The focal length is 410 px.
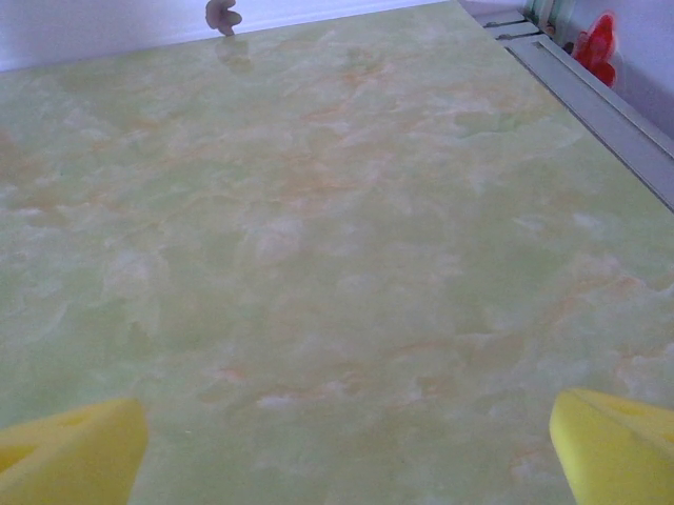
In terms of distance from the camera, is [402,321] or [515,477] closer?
[515,477]

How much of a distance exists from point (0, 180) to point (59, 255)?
10.2 centimetres

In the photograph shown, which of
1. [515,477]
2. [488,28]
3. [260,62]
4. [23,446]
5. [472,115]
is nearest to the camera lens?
[23,446]

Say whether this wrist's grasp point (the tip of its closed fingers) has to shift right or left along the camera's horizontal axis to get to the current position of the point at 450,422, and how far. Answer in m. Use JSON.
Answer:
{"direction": "right", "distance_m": 0.039}

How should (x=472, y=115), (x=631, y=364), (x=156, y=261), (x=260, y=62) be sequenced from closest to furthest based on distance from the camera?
1. (x=631, y=364)
2. (x=156, y=261)
3. (x=472, y=115)
4. (x=260, y=62)

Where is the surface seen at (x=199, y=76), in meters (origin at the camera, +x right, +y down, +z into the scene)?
(-0.118, -0.149, 0.343)

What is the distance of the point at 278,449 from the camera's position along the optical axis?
0.490ft

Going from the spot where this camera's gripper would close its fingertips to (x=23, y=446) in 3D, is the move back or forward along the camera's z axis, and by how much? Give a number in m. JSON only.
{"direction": "back", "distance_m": 0.022}

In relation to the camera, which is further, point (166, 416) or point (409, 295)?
point (409, 295)

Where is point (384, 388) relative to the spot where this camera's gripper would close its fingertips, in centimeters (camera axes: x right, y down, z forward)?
(1.6, 1.7, 6.8)

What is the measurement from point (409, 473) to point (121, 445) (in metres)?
0.096

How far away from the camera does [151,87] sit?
338 mm

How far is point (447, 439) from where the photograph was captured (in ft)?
0.483

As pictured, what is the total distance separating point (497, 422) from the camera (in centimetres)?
14.9

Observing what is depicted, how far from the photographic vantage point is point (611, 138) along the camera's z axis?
27.2 centimetres

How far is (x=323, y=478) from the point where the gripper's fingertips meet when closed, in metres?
0.065

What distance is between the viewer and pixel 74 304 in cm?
19.9

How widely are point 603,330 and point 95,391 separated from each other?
0.699 ft

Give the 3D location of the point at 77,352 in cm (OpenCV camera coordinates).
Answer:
(-11.8, 4.5, 18.2)

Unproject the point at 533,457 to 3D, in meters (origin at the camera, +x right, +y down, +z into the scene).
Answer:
(0.067, 0.071, 0.141)

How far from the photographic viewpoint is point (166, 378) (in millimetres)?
171

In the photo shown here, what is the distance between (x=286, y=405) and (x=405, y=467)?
0.162 ft

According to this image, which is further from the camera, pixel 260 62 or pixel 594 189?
pixel 260 62

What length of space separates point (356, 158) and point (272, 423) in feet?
0.535

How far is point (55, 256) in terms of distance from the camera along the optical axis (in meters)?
0.222

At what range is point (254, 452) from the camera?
0.149 m

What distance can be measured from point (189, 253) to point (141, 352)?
5.7 cm
